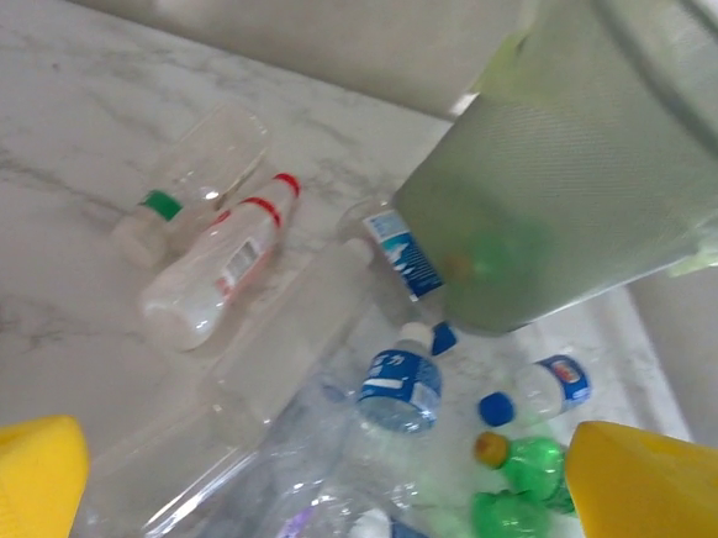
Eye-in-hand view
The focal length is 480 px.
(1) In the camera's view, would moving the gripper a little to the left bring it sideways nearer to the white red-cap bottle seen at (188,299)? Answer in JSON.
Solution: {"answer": "yes"}
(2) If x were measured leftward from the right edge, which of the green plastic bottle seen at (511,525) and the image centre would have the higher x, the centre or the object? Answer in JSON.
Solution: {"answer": "the centre"}
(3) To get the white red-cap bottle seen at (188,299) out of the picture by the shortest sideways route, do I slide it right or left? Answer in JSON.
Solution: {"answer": "left"}
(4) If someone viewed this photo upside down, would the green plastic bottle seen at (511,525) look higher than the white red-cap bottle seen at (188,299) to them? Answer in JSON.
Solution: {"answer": "yes"}
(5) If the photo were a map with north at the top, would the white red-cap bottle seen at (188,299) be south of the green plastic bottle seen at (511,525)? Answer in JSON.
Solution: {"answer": "no"}
